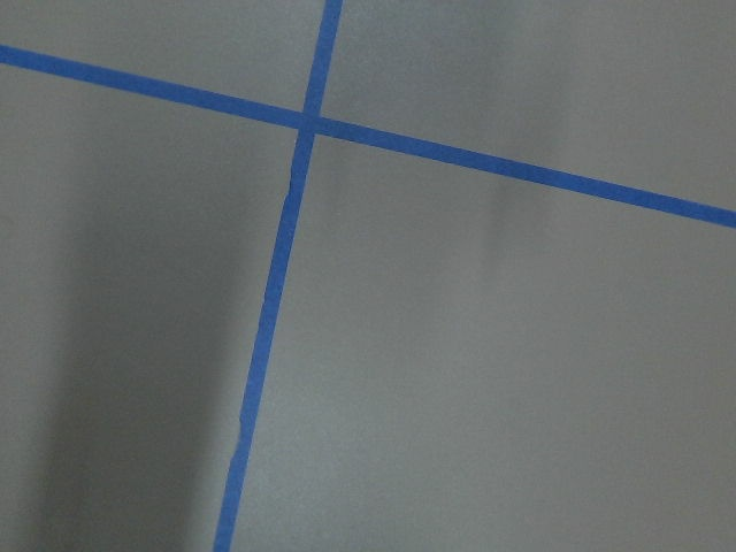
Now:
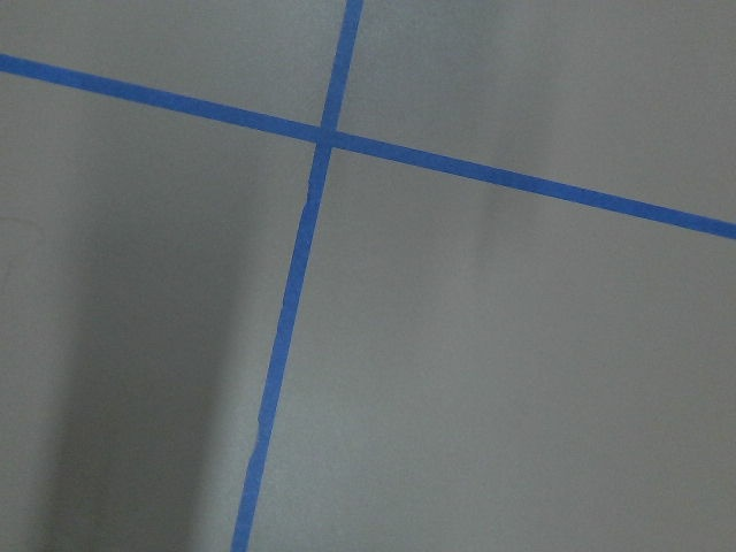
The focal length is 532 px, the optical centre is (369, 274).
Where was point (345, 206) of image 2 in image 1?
[330, 196]
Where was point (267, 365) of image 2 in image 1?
[248, 362]
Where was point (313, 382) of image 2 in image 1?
[297, 380]
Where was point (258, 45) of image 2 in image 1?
[236, 26]
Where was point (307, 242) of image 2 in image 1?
[290, 233]
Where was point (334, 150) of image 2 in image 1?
[317, 136]
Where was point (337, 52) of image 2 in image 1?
[320, 32]
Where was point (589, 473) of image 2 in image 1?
[586, 474]
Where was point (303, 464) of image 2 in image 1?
[286, 464]
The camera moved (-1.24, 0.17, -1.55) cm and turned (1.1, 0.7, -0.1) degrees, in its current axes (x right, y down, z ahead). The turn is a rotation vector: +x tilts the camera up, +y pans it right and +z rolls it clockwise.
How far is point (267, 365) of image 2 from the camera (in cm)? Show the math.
Same point in image 1: (248, 362)
Lens distortion: small
Without the rotation = (248, 362) rotated by (-1.1, -0.7, 0.1) degrees = (241, 373)
Shift in x = 241 - 267 = -26 px
Pixels from centre = 241 - 369 = -128 px
Depth = (focal length · move right - pixels from centre · move ahead) / shift = (532 · (-1.24) - (-128) · (-1.55)) / (-26) = (-659.68 - 198.4) / (-26) = -858.08 / (-26) = 33.0 cm
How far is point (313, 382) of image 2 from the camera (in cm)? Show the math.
Same point in image 1: (297, 380)
Lens distortion: small
Without the rotation = (297, 380) rotated by (-1.1, -0.7, 0.1) degrees = (290, 391)
Shift in x = 290 - 313 = -23 px
Pixels from centre = 290 - 369 = -79 px
Depth = (focal length · move right - pixels from centre · move ahead) / shift = (532 · (-1.24) - (-79) · (-1.55)) / (-23) = (-659.68 - 122.45) / (-23) = -782.13 / (-23) = 34.0 cm
